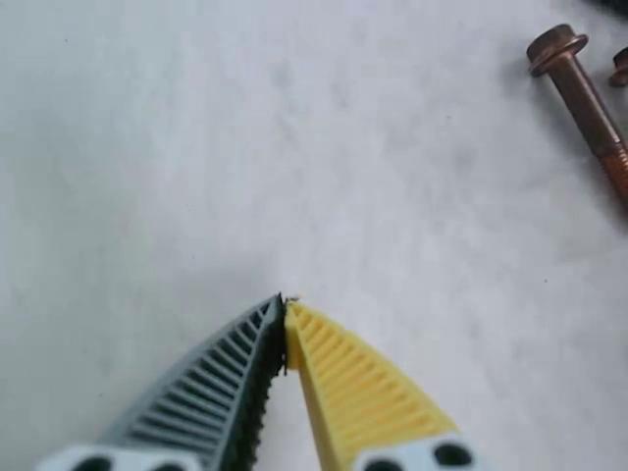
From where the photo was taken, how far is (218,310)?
0.500 feet

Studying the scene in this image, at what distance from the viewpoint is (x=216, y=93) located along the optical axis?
173 mm

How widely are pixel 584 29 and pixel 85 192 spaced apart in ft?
0.656

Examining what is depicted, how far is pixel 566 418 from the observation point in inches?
5.47

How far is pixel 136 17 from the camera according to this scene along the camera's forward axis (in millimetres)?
184

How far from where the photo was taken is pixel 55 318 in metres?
0.154

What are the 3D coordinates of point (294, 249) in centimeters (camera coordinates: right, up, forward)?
(-0.7, -0.5, 15.6)

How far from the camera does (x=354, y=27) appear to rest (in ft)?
0.580

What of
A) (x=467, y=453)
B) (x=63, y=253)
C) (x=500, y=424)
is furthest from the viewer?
(x=63, y=253)

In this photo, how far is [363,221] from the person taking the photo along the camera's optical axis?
0.157 m

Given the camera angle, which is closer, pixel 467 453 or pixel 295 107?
pixel 467 453

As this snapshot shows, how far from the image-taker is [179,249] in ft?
0.519

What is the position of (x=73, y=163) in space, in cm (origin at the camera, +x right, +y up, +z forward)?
(-9.2, 2.8, 16.9)

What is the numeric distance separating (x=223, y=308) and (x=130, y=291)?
0.034 meters

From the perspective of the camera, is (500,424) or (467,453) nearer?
(467,453)

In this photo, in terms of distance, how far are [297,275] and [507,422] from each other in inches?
3.20

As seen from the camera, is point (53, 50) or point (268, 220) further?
point (53, 50)

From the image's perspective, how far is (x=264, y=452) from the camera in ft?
0.461

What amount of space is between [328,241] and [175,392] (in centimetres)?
8.0

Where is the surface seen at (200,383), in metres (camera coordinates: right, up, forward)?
(-0.024, -0.031, 0.094)

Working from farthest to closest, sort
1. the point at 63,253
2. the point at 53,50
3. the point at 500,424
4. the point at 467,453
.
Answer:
the point at 53,50, the point at 63,253, the point at 500,424, the point at 467,453

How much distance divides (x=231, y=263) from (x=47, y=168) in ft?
0.267

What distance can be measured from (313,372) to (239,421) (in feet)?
0.066
